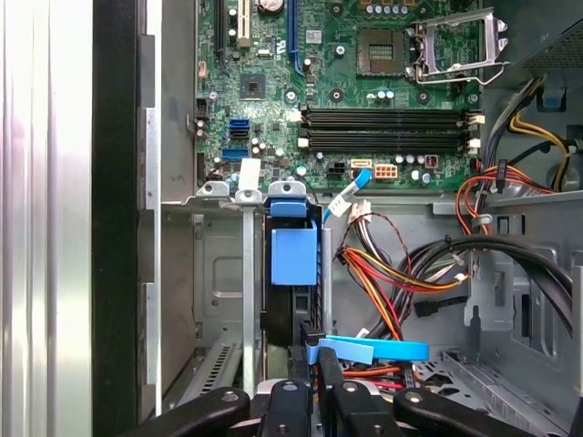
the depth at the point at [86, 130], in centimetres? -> 32.2
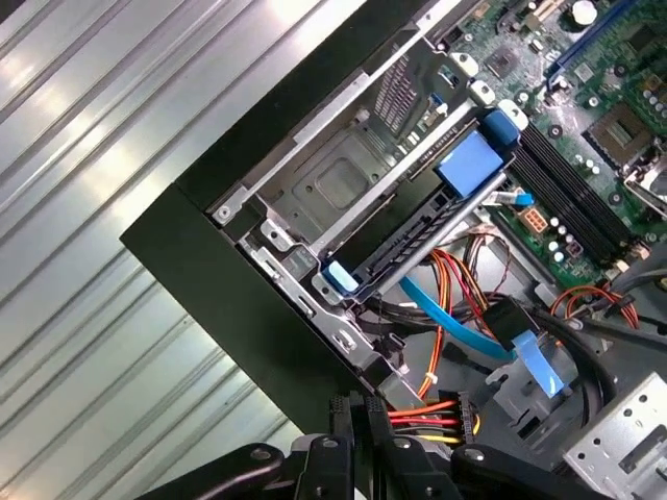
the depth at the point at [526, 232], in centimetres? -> 33.7
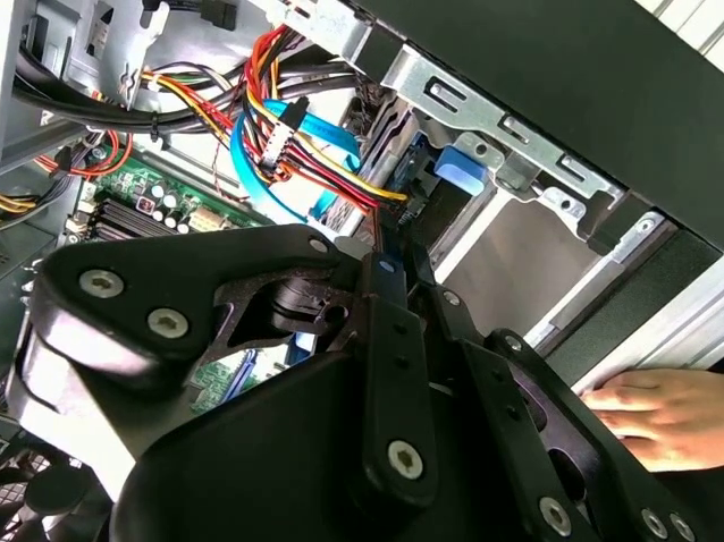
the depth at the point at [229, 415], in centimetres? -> 6.8
